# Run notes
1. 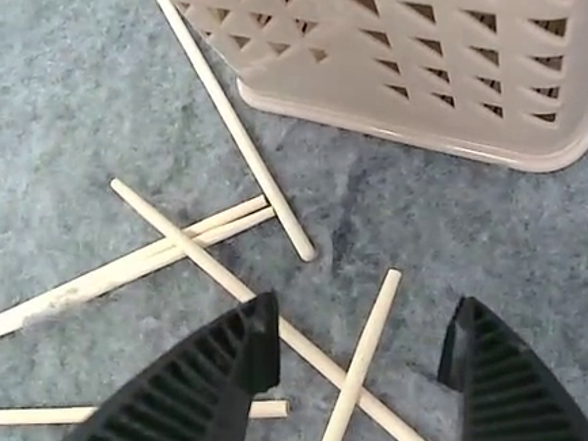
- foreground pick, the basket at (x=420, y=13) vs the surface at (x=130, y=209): basket at (x=420, y=13)
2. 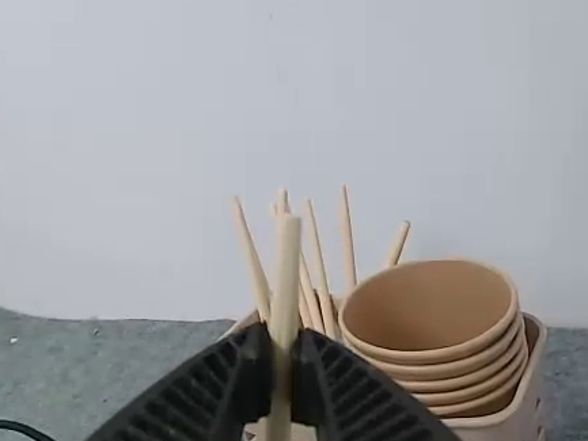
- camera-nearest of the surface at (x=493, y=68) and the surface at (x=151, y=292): surface at (x=493, y=68)
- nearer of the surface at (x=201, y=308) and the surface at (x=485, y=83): surface at (x=485, y=83)
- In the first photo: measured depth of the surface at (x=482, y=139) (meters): 0.211
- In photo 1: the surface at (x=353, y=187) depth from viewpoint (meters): 0.231
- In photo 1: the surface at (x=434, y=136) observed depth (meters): 0.223
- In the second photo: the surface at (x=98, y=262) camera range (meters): 0.695
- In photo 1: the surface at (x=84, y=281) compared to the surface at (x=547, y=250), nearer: surface at (x=547, y=250)
